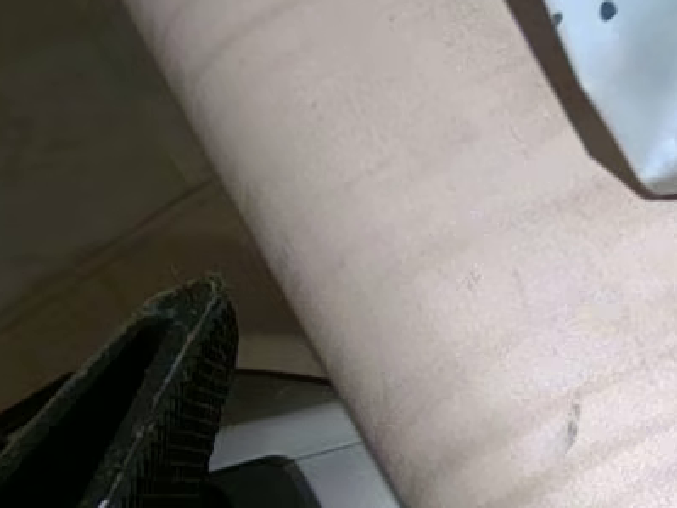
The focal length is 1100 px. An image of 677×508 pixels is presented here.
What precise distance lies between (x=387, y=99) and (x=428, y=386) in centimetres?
8.0

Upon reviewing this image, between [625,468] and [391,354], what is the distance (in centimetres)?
6.4

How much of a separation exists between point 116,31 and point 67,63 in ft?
0.238

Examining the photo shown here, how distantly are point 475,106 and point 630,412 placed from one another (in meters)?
0.091

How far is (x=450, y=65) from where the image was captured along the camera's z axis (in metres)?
0.290

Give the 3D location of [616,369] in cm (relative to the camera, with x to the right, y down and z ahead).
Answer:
(6.3, 2.6, 24.0)

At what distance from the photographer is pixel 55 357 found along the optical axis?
4.101ft

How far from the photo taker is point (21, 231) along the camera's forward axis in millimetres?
1347

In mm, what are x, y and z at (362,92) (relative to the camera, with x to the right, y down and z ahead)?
(8, -42, 294)

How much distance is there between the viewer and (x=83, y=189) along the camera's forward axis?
1349mm

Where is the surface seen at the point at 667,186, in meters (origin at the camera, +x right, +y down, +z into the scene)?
(0.073, -0.015, 0.237)

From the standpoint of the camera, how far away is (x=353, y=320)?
0.892ft

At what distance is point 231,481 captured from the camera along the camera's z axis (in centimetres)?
83.2

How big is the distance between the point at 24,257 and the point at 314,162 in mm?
1095

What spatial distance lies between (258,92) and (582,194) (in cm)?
9.5

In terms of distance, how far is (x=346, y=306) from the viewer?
0.274 metres

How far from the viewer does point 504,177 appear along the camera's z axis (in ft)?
0.889

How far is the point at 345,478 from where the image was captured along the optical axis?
0.811 meters
